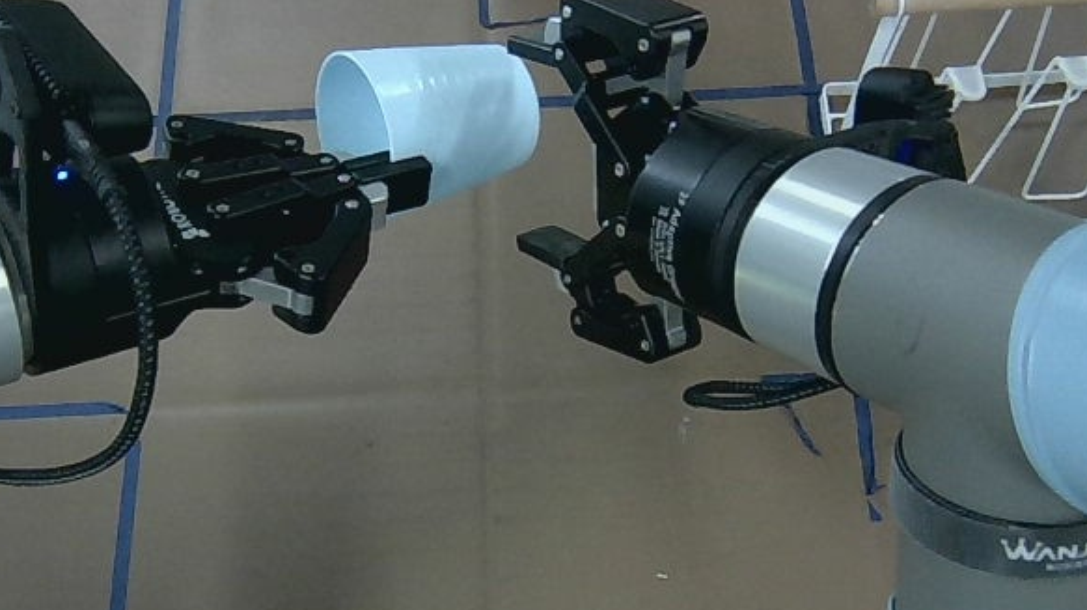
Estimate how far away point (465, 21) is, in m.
1.02
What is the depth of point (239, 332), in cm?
91.2
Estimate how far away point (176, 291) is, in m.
0.48
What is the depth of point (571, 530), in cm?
84.0
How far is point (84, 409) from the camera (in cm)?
89.6
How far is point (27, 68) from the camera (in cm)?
41.5
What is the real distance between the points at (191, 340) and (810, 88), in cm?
49.0
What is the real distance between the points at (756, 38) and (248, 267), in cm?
63.1
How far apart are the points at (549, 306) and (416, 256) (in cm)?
10.4
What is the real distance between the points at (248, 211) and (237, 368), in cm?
41.6
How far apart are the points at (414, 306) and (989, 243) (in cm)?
57.2
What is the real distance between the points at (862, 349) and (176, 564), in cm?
55.4
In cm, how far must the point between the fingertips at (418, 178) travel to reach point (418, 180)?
1.5
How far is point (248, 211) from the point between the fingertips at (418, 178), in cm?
9.5
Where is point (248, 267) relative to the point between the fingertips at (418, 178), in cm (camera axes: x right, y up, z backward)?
-6.1, -4.7, 7.7
